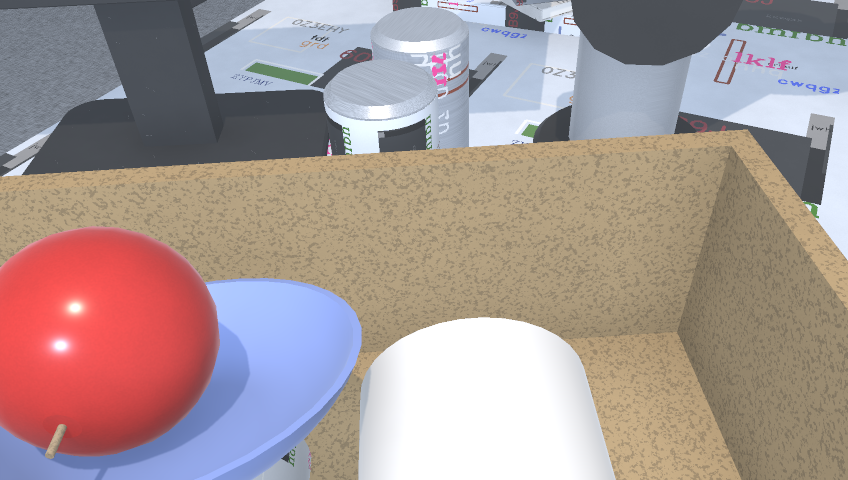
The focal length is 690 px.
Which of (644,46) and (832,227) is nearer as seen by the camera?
(644,46)

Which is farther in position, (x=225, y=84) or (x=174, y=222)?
(x=225, y=84)

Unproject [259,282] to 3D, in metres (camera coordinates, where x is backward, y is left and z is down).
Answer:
(-0.295, 0.070, 0.018)

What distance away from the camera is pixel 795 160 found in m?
0.489

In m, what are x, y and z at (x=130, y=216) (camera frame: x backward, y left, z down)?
(-0.300, 0.127, -0.010)

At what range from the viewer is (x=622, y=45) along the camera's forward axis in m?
0.367

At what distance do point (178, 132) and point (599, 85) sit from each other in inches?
12.00

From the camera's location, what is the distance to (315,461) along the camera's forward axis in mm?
318

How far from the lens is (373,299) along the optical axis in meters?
0.341

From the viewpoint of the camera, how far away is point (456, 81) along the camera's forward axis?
1.217ft

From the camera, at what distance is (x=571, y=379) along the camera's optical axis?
0.237 m

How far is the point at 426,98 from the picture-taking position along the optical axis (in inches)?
12.19

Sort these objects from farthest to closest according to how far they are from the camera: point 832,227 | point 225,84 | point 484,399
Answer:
1. point 225,84
2. point 832,227
3. point 484,399

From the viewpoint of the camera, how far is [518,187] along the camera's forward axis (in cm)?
30.0

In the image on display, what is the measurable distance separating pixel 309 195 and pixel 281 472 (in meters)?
0.113

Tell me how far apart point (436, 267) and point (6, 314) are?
18.1 centimetres

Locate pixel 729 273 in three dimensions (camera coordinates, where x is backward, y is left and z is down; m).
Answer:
(-0.301, -0.133, 0.015)

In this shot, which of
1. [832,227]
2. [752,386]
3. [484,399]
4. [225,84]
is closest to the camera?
[484,399]

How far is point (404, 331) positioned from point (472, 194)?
0.303 ft

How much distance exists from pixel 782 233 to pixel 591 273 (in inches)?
3.84

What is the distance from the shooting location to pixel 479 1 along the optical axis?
2.230 ft

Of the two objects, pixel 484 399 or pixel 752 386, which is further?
pixel 752 386

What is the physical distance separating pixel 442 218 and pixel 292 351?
0.088 m
